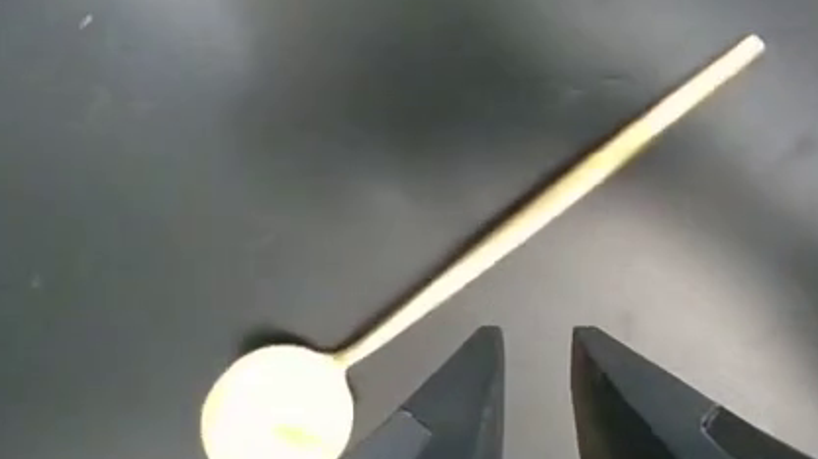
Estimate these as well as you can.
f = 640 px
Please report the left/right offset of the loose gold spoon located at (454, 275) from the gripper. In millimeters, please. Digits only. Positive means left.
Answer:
22
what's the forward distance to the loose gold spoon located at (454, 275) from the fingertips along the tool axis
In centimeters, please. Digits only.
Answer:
7.8
